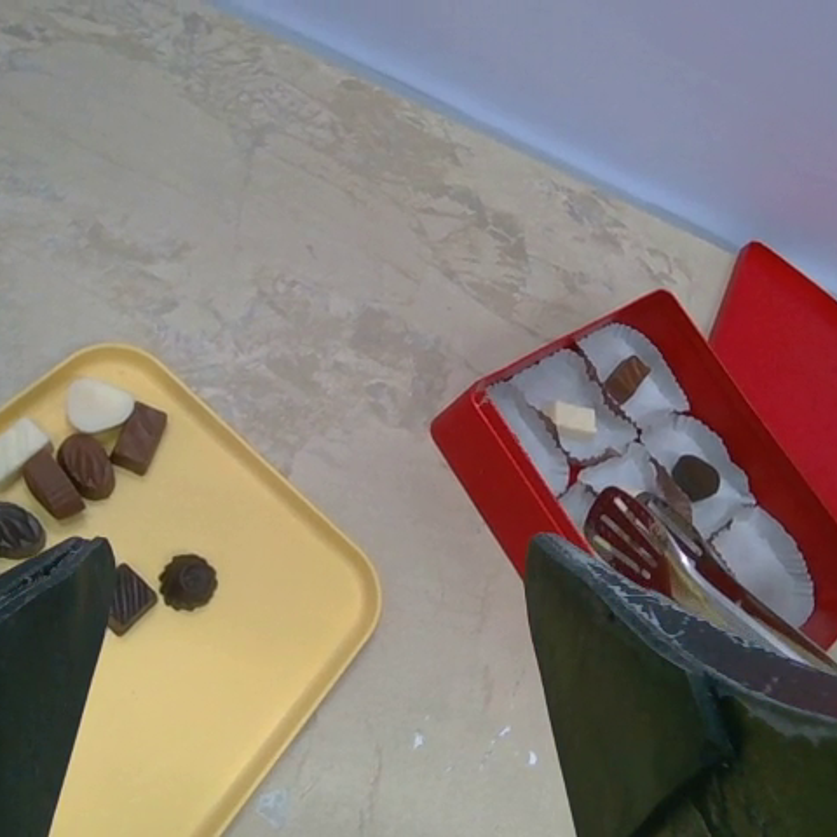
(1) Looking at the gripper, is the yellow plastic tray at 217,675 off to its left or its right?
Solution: left
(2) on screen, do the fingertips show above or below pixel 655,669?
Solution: above
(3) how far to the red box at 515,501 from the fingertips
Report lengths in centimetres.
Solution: 30.9 centimetres
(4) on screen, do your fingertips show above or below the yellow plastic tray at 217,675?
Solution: above
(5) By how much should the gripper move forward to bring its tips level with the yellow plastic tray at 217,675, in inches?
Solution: 3.1 inches
